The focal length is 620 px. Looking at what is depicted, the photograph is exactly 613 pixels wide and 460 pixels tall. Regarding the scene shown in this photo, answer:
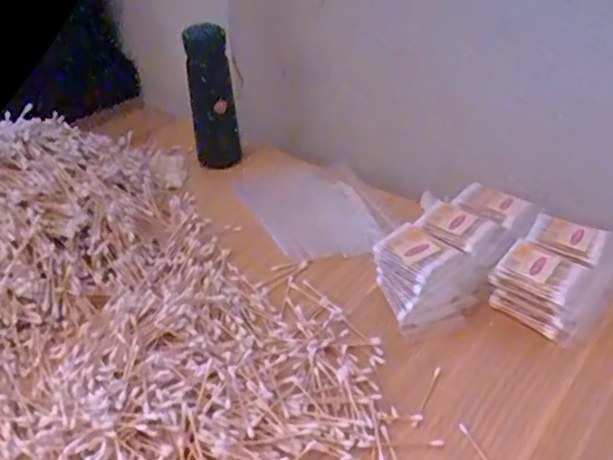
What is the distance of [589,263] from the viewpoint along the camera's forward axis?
0.55 meters

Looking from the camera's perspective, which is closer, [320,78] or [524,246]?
[524,246]

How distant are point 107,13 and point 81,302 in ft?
1.79

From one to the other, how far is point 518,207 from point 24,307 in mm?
492

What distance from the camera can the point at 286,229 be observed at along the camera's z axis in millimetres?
728

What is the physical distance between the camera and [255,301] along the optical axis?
0.63 metres

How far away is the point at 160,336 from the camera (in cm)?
58.2

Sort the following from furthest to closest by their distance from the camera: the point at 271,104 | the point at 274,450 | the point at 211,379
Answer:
the point at 271,104 > the point at 211,379 > the point at 274,450

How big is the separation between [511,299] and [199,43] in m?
0.47

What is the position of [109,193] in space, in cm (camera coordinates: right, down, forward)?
(-22.4, -4.2, 69.9)

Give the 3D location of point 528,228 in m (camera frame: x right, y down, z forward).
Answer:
(0.215, -0.001, 0.596)

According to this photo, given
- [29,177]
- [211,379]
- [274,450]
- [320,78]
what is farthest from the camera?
[320,78]

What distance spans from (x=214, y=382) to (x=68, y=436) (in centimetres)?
12.4

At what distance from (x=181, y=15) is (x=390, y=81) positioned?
364 millimetres

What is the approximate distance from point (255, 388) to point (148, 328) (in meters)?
0.13

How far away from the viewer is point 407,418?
0.51 metres

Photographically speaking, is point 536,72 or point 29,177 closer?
point 536,72

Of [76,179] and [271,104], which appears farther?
[271,104]

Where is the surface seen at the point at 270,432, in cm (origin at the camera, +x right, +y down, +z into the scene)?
(-3.0, 16.5, 50.2)

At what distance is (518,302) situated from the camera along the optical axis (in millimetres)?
572

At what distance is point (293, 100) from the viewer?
0.90 metres

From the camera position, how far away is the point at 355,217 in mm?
733

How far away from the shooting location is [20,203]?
646 millimetres
